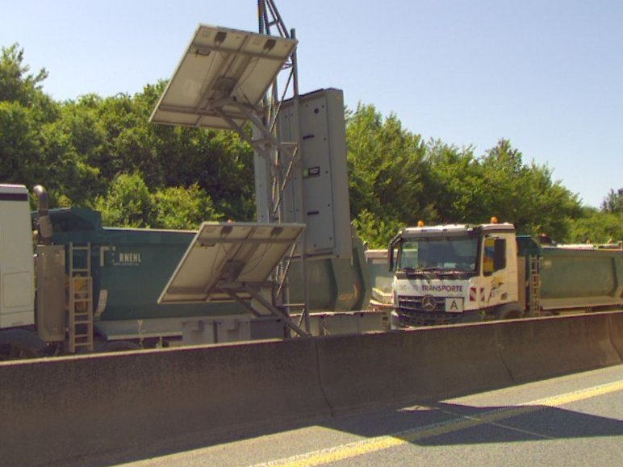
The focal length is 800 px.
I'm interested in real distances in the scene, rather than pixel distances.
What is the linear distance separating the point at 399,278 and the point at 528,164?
54.7m

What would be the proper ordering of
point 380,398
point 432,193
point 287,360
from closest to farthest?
point 287,360, point 380,398, point 432,193

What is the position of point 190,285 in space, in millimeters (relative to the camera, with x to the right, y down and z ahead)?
(-1478, 606, 9702)

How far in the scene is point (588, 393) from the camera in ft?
33.4

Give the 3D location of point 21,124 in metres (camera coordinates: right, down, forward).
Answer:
(-14.19, -5.21, 37.74)

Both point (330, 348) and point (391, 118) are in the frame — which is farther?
point (391, 118)

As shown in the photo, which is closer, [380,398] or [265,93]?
[380,398]

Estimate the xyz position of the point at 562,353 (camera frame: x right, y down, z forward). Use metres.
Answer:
(3.66, 1.75, 12.90)

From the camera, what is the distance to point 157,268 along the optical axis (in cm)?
1121

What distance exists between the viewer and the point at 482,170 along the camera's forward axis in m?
68.1

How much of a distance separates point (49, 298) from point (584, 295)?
53.4ft

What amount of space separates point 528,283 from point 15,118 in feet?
88.7

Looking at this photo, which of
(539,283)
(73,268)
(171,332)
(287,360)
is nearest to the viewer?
(287,360)

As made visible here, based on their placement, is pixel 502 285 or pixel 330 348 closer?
pixel 330 348

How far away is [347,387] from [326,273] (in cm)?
552

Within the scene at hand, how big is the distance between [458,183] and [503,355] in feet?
179

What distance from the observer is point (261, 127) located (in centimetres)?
1006

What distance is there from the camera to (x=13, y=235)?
9.51 m

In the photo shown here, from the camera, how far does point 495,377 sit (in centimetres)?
1104

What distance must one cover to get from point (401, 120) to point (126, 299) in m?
59.0

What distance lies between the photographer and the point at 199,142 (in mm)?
44313

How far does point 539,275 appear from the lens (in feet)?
66.6

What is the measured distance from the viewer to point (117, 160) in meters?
41.3
